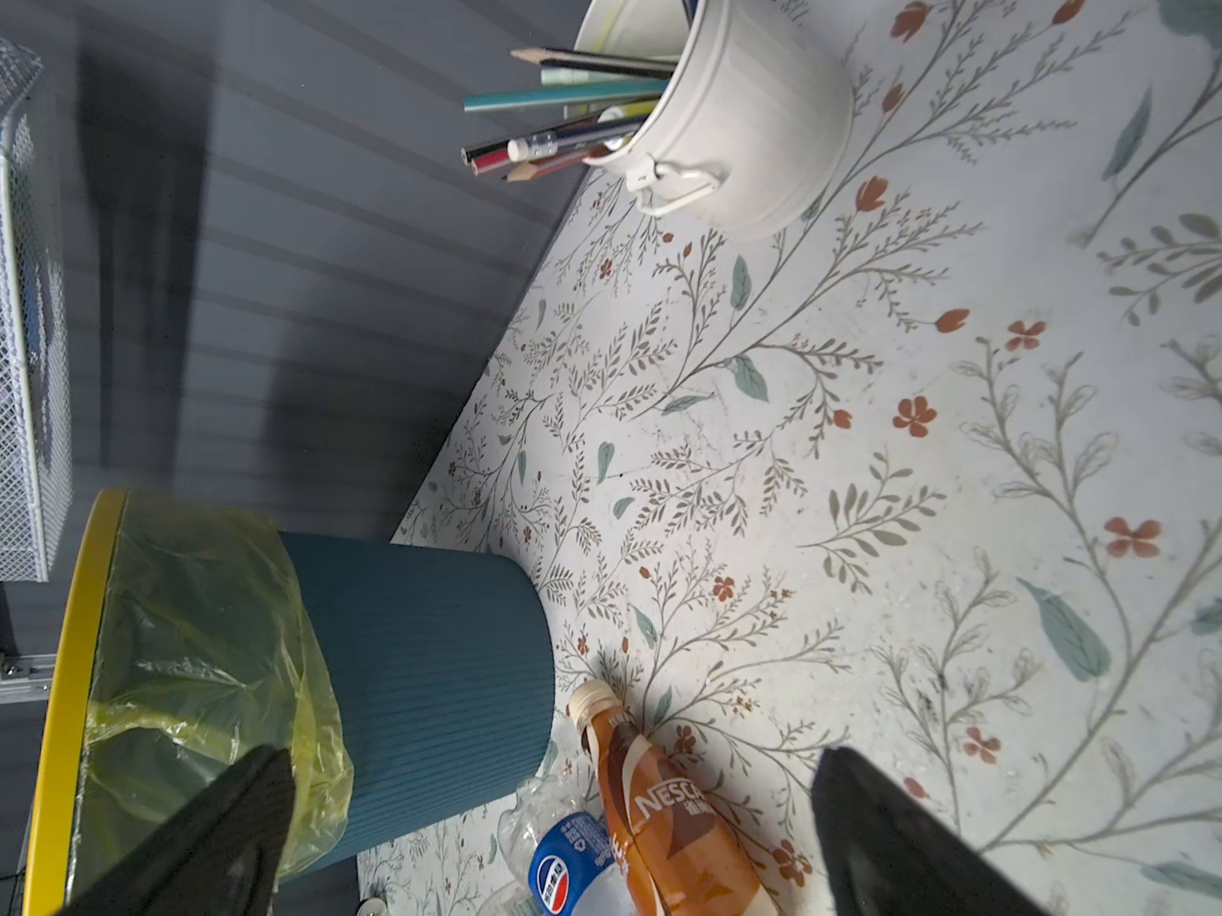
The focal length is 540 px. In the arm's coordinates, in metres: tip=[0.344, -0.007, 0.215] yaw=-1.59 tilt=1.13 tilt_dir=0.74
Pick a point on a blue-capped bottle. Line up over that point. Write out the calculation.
Blue-capped bottle: pixel (552, 838)
Spot straight below the gripper: (980, 686)
Gap right in the picture ~ -0.227 m
Gap up in the picture ~ -0.100 m
Picture right, in the arm's axes = (cos(yaw), sin(yaw)) = (cos(-1.59), sin(-1.59)) = (-0.019, -1.000)
Picture up, in the arm's axes = (-sin(yaw), cos(yaw)) = (1.000, -0.019)
Move = gap right * picture right + gap up * picture up = -0.227 * (-0.019, -1.000) + (-0.100) * (1.000, -0.019) = (-0.096, 0.229) m
Goal = tip + move = (0.344, -0.007) + (-0.096, 0.229) = (0.248, 0.222) m
Distance to move = sqrt((-0.096)**2 + 0.229**2) = 0.248 m
Already lined up (within 0.02 m)? 0.248 >= 0.02, so no
